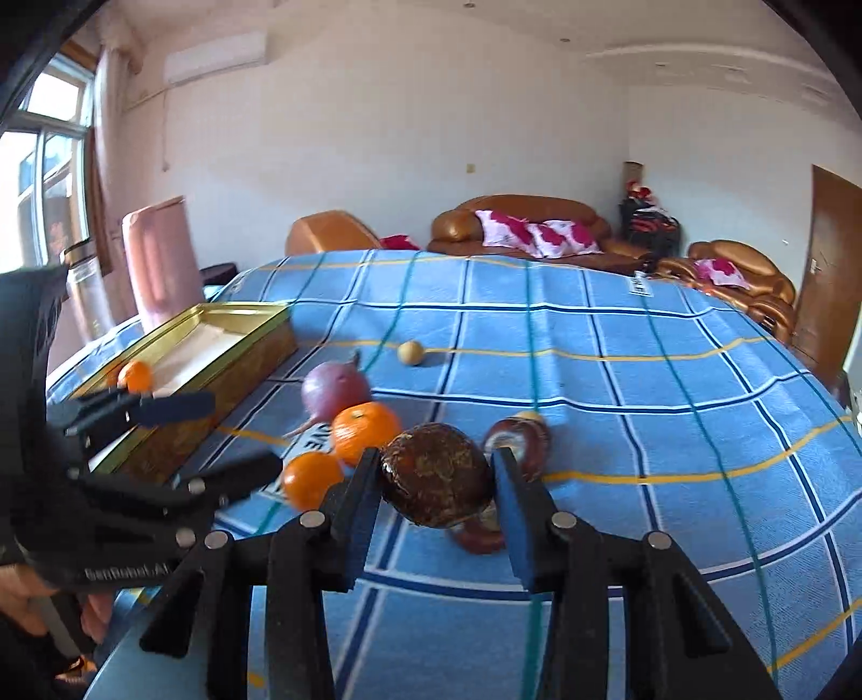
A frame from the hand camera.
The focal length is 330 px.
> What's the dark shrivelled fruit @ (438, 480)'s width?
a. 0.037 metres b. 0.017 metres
a
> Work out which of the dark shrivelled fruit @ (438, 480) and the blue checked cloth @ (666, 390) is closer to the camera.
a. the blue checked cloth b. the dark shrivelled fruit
b
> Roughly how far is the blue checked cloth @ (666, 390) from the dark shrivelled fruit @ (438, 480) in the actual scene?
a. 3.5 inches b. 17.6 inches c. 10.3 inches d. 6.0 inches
c
